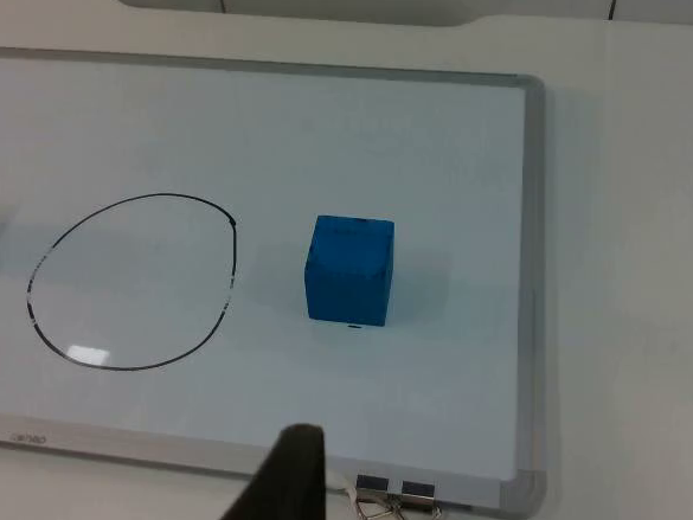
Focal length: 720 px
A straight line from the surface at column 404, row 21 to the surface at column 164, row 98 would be 26.9 centimetres long.
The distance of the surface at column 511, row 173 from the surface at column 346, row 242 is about 17.7 centimetres.
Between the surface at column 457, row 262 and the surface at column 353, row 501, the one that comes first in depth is the surface at column 353, row 501.
